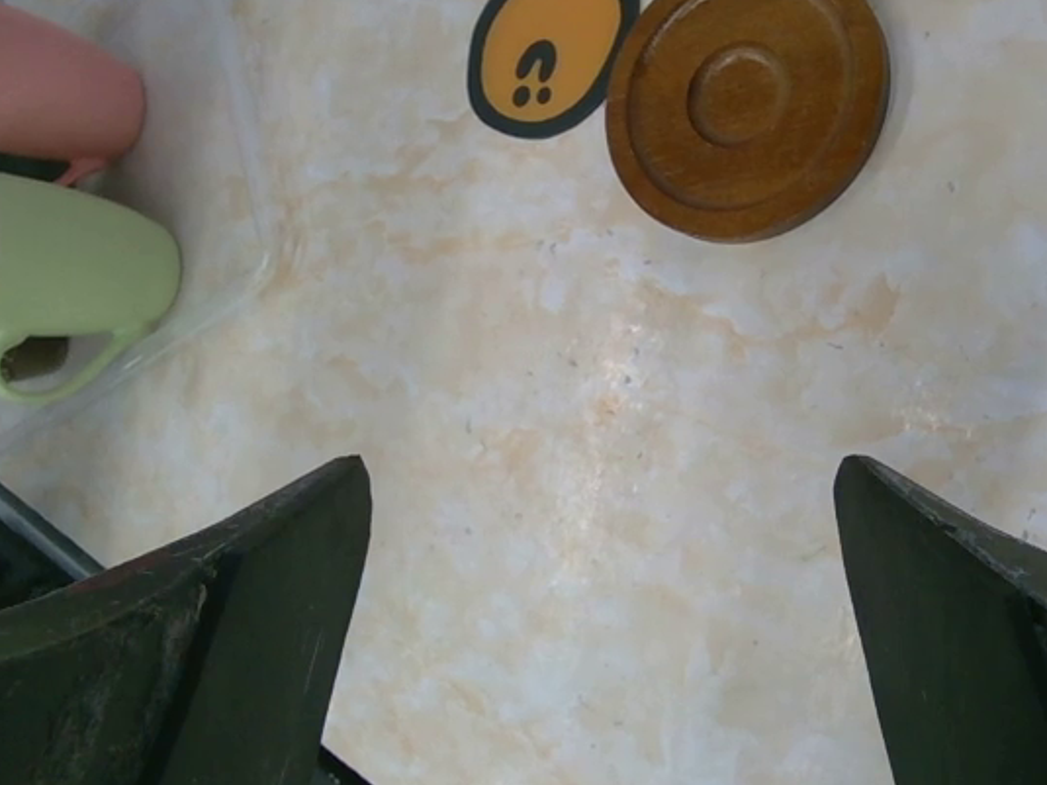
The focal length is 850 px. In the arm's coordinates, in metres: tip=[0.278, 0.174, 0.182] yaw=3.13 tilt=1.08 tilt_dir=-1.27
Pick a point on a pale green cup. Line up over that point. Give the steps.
Pale green cup: pixel (45, 263)
Spot straight below the gripper: (847, 470)
Error right in the image ≈ -0.365 m
Error up in the image ≈ 0.098 m
Image right, in the arm's axes = (cos(yaw), sin(yaw)) = (cos(3.13), sin(3.13)) = (-1.000, 0.012)
Image up, in the arm's axes = (-sin(yaw), cos(yaw)) = (-0.012, -1.000)
Move = error right · image right + error up · image up = -0.365 · (-1.000, 0.012) + 0.098 · (-0.012, -1.000) = (0.364, -0.102) m
Target = tip + move = (0.278, 0.174) + (0.364, -0.102) = (0.642, 0.072) m
Length of the move = √(0.364² + (-0.102)²) = 0.378 m
Already lined up (within 0.02 m)? 0.378 ≥ 0.02, so no
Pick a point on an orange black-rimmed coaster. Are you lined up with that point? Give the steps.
Orange black-rimmed coaster: pixel (558, 16)
Spot straight below the gripper: (847, 470)
Error right in the image ≈ -0.115 m
Error up in the image ≈ 0.194 m
Image right, in the arm's axes = (cos(yaw), sin(yaw)) = (cos(3.13), sin(3.13)) = (-1.000, 0.012)
Image up, in the arm's axes = (-sin(yaw), cos(yaw)) = (-0.012, -1.000)
Move = error right · image right + error up · image up = -0.115 · (-1.000, 0.012) + 0.194 · (-0.012, -1.000) = (0.113, -0.195) m
Target = tip + move = (0.278, 0.174) + (0.113, -0.195) = (0.391, -0.021) m
Length of the move = √(0.113² + (-0.195)²) = 0.225 m
Lined up (within 0.02 m)? 0.225 ≥ 0.02, so no
